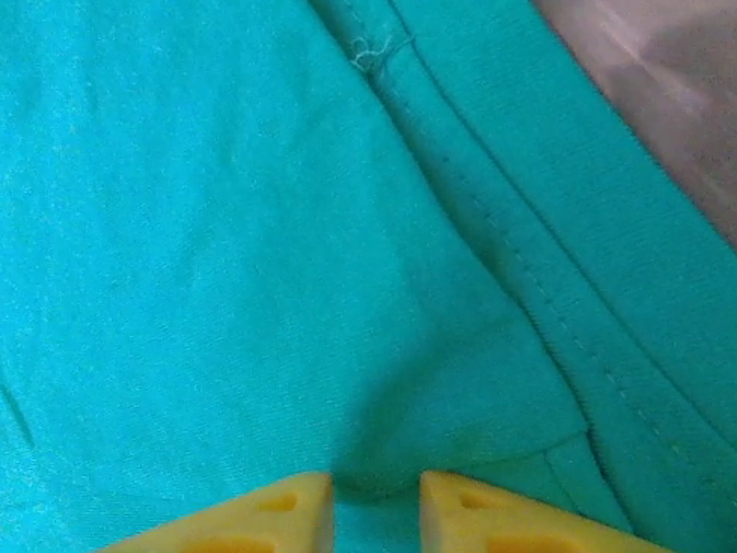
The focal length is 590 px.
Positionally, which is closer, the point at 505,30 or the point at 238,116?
the point at 505,30

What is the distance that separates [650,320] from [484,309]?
2.2cm

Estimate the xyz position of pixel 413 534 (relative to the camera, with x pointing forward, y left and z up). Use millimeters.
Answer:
(98, -8, -43)

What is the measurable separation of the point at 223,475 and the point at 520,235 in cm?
7.4

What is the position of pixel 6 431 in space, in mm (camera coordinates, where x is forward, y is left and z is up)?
(144, 88, -38)

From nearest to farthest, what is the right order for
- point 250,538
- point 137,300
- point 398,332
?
point 250,538
point 398,332
point 137,300

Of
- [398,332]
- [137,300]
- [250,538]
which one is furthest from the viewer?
[137,300]

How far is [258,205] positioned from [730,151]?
71mm

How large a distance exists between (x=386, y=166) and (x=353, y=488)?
2.13 inches

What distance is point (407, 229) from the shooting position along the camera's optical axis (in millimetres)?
90

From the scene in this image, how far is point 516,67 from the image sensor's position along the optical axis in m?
0.08

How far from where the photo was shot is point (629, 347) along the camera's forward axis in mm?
79

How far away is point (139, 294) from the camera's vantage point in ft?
0.40

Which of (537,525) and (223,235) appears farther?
(223,235)

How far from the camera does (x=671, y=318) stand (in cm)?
7.6

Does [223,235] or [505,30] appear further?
[223,235]

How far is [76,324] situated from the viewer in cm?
13.1

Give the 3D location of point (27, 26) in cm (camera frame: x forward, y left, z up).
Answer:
(12.5, 7.2, 5.3)

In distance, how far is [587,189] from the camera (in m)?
0.08

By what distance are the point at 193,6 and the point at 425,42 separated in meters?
0.04

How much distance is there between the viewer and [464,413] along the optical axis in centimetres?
8.8

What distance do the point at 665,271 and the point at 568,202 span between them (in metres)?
0.01

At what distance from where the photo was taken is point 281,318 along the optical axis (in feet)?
0.34
